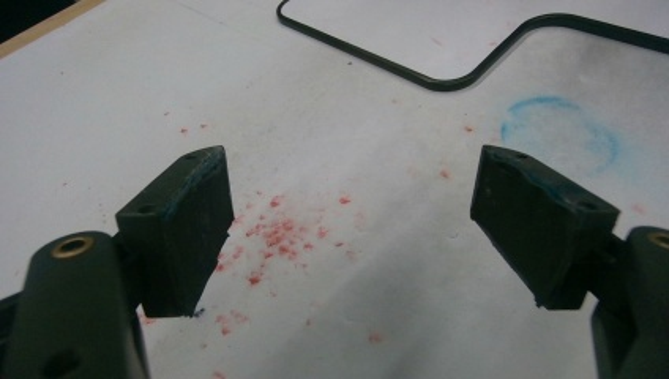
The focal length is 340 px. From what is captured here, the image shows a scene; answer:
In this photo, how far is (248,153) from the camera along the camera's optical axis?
17.8cm

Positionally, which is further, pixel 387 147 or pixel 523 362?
pixel 387 147

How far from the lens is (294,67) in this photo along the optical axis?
0.213 metres

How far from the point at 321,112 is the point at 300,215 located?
0.063m

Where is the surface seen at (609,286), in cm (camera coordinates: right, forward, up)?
(5.0, 6.1, -1.8)

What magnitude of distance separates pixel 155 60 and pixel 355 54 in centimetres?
15.0

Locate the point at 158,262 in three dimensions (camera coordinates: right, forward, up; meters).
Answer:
(-0.038, 0.074, -0.016)

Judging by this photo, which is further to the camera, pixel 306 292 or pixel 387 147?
pixel 387 147

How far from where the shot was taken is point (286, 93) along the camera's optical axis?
0.654 ft

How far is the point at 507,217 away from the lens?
7.8 cm

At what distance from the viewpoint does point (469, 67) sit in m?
0.179

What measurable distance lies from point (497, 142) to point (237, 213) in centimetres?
12.3

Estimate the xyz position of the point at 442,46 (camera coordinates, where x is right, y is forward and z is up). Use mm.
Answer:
(62, 191, 80)

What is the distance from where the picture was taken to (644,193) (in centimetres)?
12.9

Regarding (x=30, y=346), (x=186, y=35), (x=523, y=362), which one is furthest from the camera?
(x=186, y=35)

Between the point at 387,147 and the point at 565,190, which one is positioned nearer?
the point at 565,190

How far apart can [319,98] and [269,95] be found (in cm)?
3.2

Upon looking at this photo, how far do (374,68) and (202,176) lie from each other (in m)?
0.139

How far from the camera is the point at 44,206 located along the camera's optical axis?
0.184 metres

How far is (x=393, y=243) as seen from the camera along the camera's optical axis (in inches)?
5.36

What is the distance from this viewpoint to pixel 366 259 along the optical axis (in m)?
0.135

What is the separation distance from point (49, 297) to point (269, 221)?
0.316 ft

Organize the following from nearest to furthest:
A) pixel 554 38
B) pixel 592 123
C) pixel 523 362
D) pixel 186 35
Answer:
pixel 523 362
pixel 592 123
pixel 554 38
pixel 186 35
